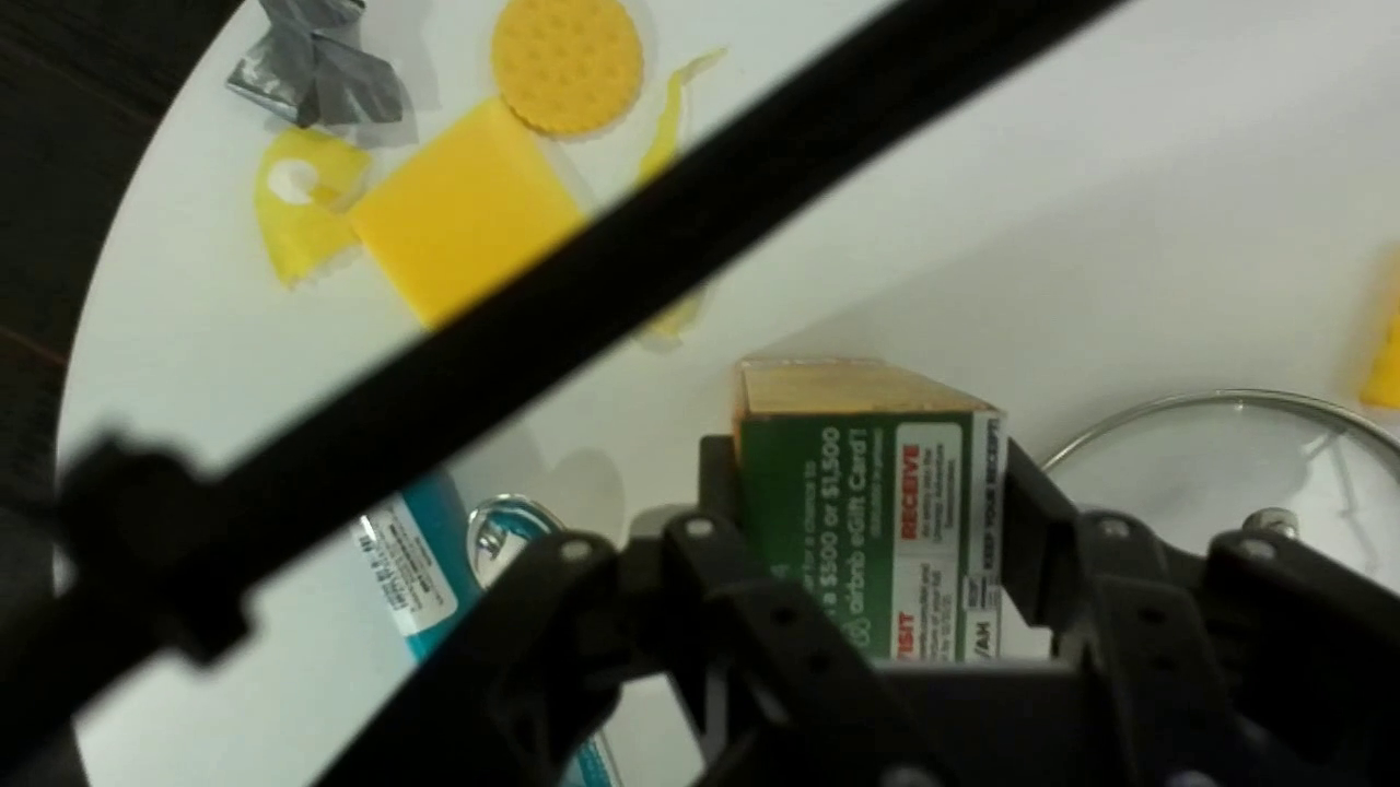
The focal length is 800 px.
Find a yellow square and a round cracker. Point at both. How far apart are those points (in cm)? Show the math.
Yellow square: pixel (471, 212), depth ≈ 26.1 cm
Round cracker: pixel (567, 66), depth ≈ 25.5 cm
Difference across the image ≈ 5.5 cm
Depth difference = 26.1 - 25.5 = 0.6 cm
Straight-line distance = √(difference across the image² + depth difference²) = √(5.5² + 0.6²) = 5.5 cm
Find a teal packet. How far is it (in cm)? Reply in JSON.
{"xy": [422, 547], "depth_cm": 24.9}
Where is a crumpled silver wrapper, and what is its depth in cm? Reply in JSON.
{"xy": [317, 70], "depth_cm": 24.7}
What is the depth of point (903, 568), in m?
0.150
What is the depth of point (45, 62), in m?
0.977
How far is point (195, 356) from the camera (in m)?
0.277
